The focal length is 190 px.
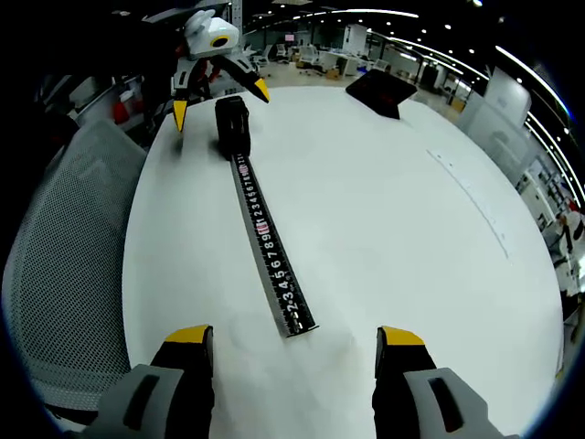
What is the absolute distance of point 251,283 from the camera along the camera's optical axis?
166 mm

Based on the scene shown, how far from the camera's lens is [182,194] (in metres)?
0.22

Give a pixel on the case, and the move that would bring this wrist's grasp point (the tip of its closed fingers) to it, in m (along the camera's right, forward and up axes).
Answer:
(233, 115), offset (-0.089, 0.103, 0.226)

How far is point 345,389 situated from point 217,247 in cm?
17.9

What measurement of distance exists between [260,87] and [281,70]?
13.553 feet

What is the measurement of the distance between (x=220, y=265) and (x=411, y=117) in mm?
643

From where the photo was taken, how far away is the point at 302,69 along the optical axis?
3009mm

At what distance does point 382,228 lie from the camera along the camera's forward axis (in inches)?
8.14

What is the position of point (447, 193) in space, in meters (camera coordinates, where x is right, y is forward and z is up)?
(0.272, 0.259, 0.068)

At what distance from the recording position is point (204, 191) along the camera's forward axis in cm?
22.0

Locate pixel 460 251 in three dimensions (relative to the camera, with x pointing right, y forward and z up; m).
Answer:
(0.235, 0.198, -0.027)

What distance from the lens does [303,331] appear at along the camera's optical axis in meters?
0.14

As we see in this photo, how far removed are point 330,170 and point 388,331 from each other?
217 millimetres

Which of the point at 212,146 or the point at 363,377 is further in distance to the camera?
the point at 212,146

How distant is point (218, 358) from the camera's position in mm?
126

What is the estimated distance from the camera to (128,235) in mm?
179

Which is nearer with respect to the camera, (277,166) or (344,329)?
(344,329)

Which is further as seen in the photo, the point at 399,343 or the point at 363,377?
the point at 363,377
